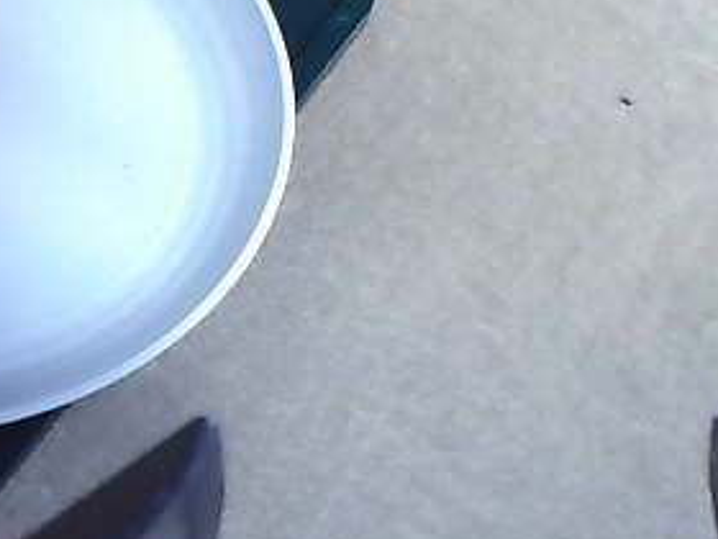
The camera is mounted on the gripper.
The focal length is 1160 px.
Query: Please tell me the depth of the spot at (493, 73) as seen from the camera.
[A] 0.271 m
[B] 0.436 m
Result: B
Query: Can you estimate how far the plate @ (121, 142) is from the spot at (162, 101)?
[A] 0.043 m
[B] 0.009 m
[C] 0.004 m
[D] 0.020 m
Result: D
Query: depth of the plate @ (121, 142)
[A] 0.383 m
[B] 0.059 m
[C] 0.205 m
[D] 0.110 m
Result: A
Query: Determine the distance from the spot at (509, 388) to the spot at (493, 73).
[A] 0.059 m
[B] 0.122 m
Result: B
Query: Any idea how far the spot at (614, 137) is from the spot at (242, 232)?
[A] 0.239 m
[B] 0.160 m
Result: B
